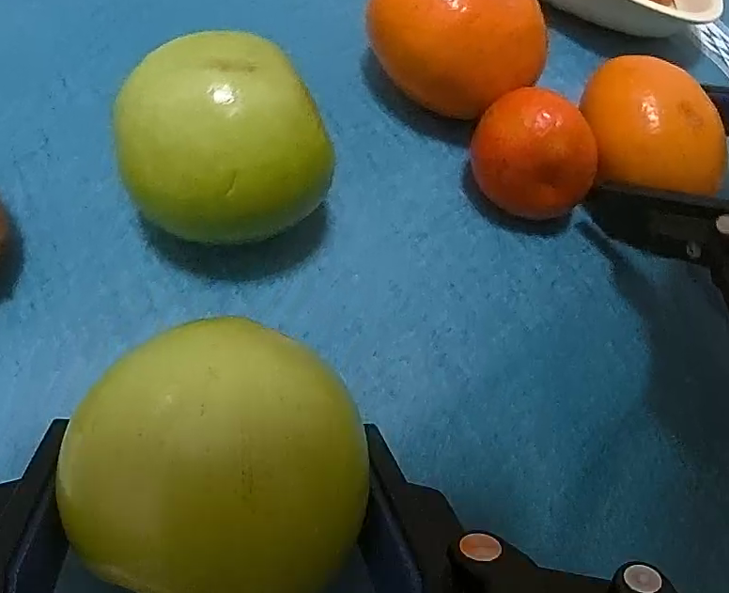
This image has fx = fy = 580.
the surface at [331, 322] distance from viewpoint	14.6 centimetres.
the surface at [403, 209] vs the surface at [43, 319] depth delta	4.1 centimetres.
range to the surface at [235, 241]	13.0 centimetres.
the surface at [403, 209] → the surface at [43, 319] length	10.4 centimetres.
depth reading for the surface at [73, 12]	18.0 centimetres.
